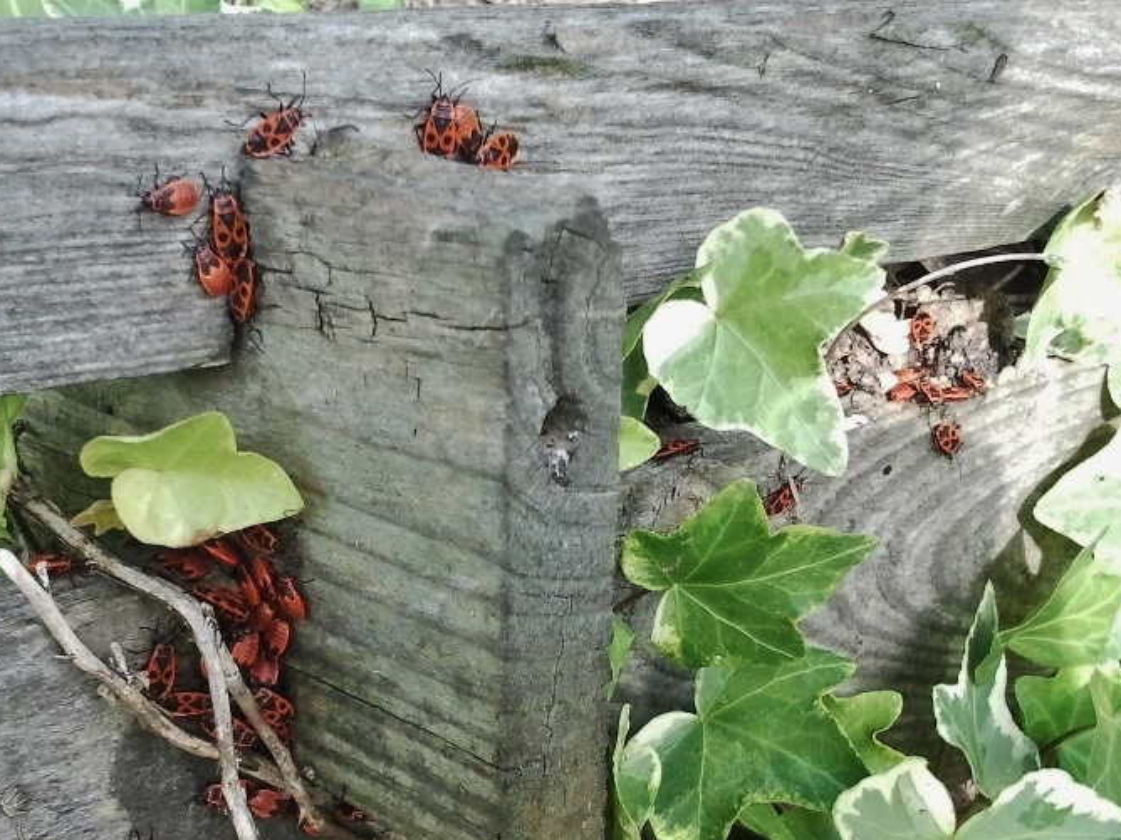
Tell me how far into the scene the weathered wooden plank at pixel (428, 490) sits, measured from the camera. ~27.5 centimeters
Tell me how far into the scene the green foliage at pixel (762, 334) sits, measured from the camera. ~31.8 centimeters
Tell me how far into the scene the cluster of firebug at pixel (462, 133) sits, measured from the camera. ~28.9 centimeters
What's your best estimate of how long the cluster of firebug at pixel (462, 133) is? ~1.6 centimeters
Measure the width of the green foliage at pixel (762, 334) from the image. ~3.6 centimeters
